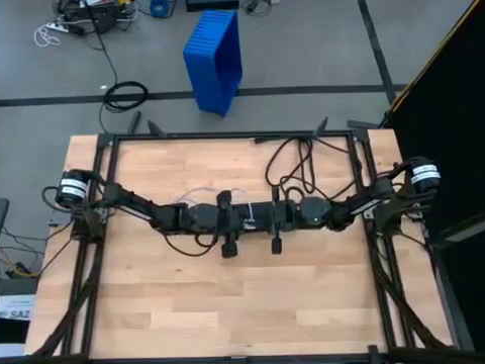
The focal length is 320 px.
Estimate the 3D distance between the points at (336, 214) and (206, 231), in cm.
35.0
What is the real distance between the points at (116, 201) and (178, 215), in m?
0.187
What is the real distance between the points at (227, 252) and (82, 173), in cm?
41.4
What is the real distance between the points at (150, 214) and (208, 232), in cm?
17.5
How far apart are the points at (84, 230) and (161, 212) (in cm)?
25.2
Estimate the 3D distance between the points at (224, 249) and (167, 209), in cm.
19.7
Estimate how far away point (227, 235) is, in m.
0.903
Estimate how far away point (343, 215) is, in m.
0.835
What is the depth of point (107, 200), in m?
0.696
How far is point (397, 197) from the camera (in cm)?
72.2
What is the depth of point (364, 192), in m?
0.772
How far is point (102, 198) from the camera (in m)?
0.699
